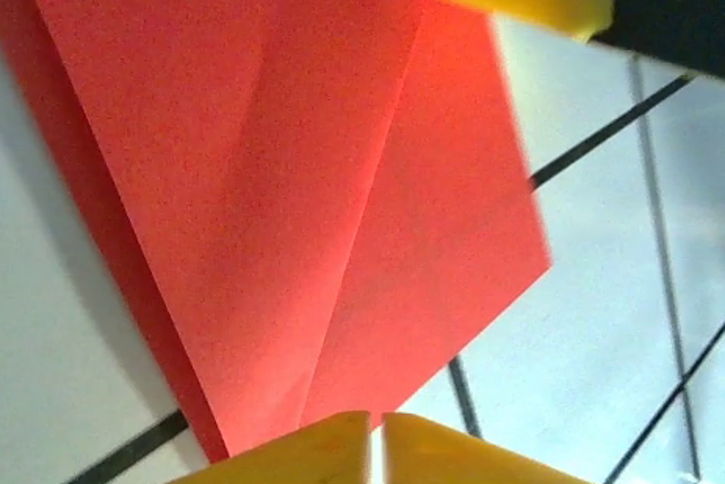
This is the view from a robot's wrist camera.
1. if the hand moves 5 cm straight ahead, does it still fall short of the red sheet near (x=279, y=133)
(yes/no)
no
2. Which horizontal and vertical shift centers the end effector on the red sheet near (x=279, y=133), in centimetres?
left: 1.6 cm and up: 3.8 cm
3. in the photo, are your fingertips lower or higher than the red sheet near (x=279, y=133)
lower
